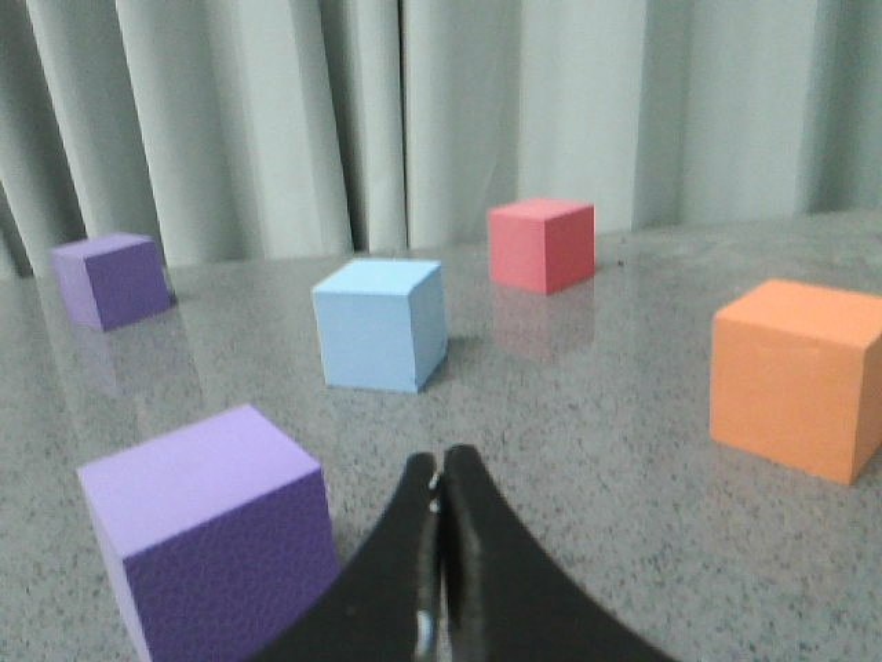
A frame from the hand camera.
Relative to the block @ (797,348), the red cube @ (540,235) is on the left in the image.
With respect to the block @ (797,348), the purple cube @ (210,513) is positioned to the left in the frame.
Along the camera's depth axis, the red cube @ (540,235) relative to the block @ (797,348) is farther.
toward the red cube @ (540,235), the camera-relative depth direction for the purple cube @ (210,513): farther
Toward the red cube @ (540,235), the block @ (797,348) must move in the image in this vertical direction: up.
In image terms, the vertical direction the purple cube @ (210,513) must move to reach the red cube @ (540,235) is up.
